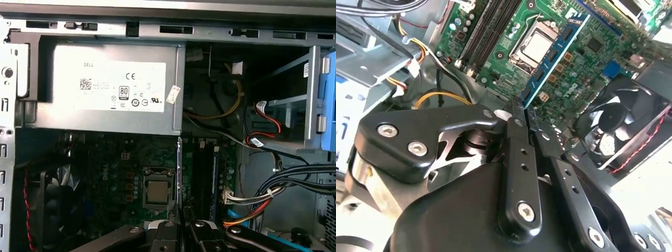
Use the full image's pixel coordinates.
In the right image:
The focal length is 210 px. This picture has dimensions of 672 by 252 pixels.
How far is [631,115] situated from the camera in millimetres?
219

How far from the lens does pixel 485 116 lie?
11.5 centimetres

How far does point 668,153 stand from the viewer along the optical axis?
0.19 m

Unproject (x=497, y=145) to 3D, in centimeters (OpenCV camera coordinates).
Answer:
(-0.3, 1.2, 12.0)

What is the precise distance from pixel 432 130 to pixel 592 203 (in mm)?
83

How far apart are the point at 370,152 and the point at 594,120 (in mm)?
263

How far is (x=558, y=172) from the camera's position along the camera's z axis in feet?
0.30

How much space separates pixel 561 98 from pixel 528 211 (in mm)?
285

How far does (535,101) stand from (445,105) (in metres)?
0.15

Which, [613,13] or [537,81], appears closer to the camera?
[537,81]

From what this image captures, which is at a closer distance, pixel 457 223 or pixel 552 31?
pixel 457 223

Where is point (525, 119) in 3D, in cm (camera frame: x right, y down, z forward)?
(1.6, -0.3, 14.8)

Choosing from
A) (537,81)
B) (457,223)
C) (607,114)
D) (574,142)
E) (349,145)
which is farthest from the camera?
(574,142)

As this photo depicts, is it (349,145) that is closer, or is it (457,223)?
(457,223)

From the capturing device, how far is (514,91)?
322mm

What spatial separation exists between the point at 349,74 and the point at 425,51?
124 mm

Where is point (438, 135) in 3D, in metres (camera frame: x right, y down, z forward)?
(-0.026, 0.005, 0.084)

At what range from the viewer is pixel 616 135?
0.22 metres

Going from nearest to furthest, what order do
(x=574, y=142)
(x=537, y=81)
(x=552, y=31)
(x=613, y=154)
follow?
(x=537, y=81) < (x=613, y=154) < (x=552, y=31) < (x=574, y=142)

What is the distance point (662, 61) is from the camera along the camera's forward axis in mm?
250

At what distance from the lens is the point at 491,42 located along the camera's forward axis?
28.1cm

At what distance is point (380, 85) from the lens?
0.824 feet

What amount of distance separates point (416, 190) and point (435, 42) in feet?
0.87
